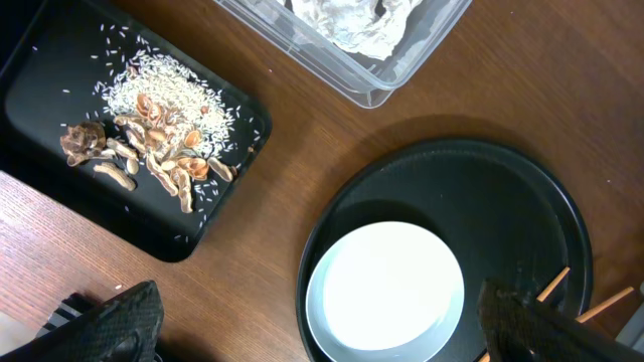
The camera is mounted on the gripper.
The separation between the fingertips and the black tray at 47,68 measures 0.392 meters.
